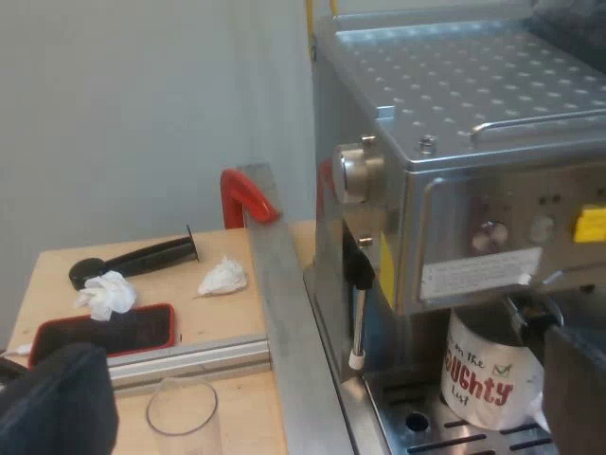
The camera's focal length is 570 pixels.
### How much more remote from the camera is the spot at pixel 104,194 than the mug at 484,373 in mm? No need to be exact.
The spot at pixel 104,194 is 640 millimetres farther back.

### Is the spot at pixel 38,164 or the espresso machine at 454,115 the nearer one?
The espresso machine at 454,115 is nearer the lens.

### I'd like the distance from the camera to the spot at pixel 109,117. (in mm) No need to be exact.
Roughly 995 millimetres.

